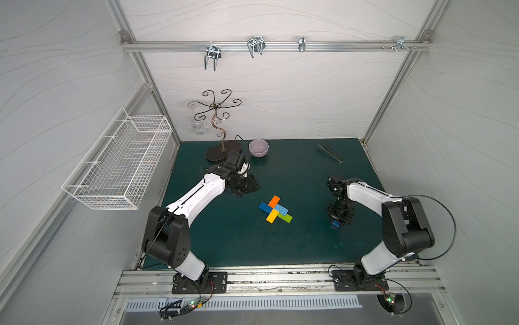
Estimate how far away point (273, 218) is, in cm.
90.3
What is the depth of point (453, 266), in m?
0.714
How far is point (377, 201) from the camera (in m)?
0.546
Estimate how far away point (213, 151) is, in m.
1.170
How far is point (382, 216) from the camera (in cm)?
50.8
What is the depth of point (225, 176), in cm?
60.5
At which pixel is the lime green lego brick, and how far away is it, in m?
(288, 218), 0.913 m
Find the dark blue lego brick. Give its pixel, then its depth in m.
(263, 205), 0.941 m
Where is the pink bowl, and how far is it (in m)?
(258, 148), 1.154 m
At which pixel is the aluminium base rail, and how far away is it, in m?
(320, 280), 0.772 m
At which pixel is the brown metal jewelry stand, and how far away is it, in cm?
(216, 154), 114.3 cm
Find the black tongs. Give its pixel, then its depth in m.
(334, 155), 1.154 m
